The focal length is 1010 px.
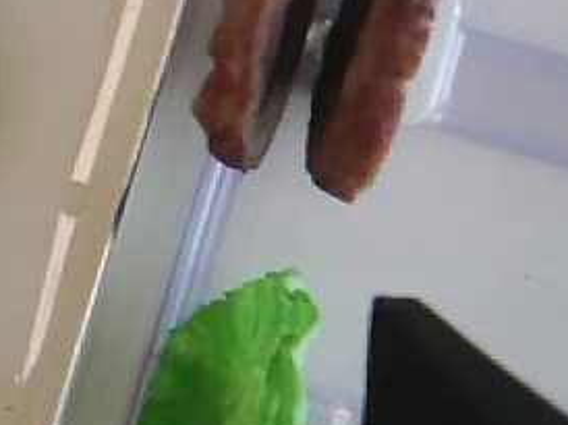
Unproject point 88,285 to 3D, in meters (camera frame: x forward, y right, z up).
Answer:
(0.326, -0.064, -0.024)

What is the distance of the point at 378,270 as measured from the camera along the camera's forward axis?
13.14 inches

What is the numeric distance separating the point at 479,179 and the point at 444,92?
0.099 ft

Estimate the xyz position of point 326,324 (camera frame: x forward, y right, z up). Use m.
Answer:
(0.334, 0.013, -0.036)

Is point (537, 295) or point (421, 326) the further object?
point (537, 295)

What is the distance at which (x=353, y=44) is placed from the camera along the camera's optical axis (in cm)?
24.4

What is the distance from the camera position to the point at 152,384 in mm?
321

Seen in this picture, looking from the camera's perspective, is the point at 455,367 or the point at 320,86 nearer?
the point at 455,367

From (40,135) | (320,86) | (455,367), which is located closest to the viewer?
(455,367)

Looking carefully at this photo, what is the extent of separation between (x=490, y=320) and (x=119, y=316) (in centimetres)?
11.9

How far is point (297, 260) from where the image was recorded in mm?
332

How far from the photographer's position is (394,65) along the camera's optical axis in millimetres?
233

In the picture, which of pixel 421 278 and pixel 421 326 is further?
pixel 421 278

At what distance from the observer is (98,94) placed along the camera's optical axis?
0.321 metres

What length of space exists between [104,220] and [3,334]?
50mm

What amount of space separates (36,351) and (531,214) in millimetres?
165

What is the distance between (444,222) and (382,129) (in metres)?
0.101

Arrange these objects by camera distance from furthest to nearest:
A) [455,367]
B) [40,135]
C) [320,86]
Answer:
[40,135], [320,86], [455,367]

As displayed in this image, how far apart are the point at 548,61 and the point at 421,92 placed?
0.145ft

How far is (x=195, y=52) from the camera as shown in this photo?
324 mm

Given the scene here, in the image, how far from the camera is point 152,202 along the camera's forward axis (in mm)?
327

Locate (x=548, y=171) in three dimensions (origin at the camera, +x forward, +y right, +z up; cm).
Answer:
(33.5, 8.3, 1.4)

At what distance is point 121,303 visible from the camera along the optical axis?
0.329 m
